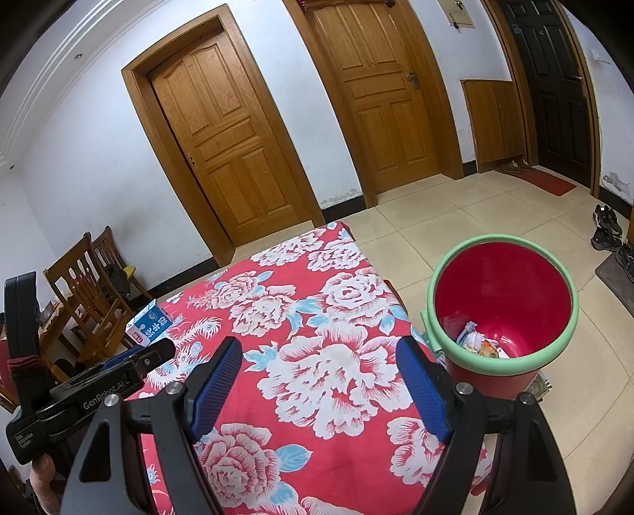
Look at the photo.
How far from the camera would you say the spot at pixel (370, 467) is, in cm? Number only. 16.0
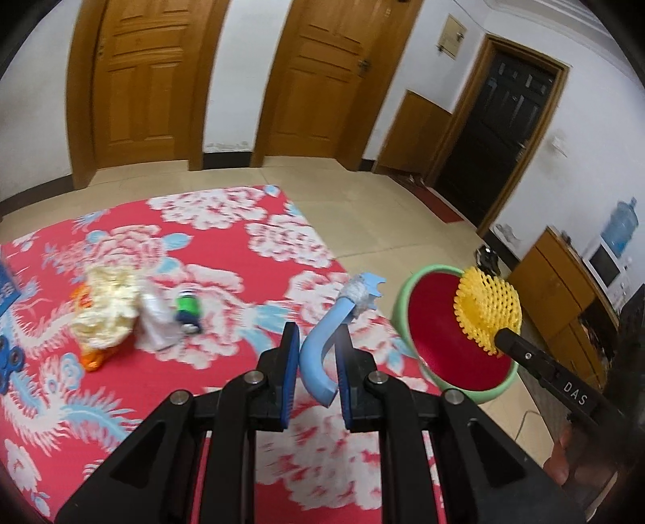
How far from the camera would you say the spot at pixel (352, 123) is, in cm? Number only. 191.3
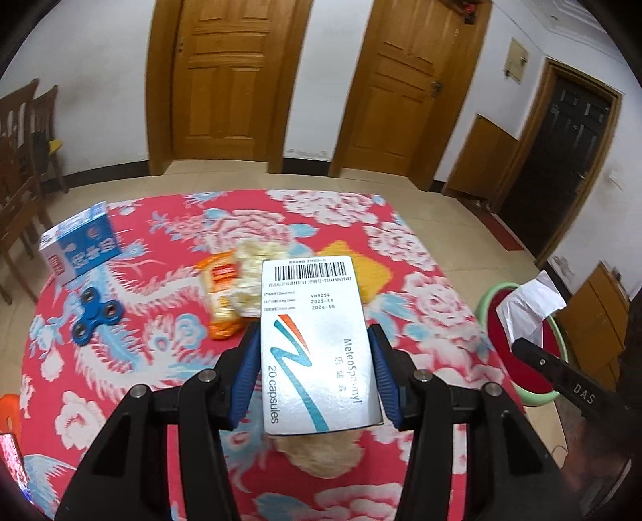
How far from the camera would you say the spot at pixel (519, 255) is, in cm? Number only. 167.5
